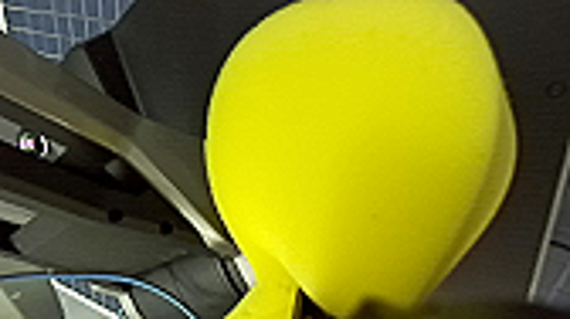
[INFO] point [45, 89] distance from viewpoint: 15.5 cm
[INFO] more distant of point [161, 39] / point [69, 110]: point [161, 39]
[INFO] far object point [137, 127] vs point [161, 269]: point [161, 269]
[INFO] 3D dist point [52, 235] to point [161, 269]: 8.4 cm
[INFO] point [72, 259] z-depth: 21.4 cm
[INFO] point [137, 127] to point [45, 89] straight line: 5.0 cm
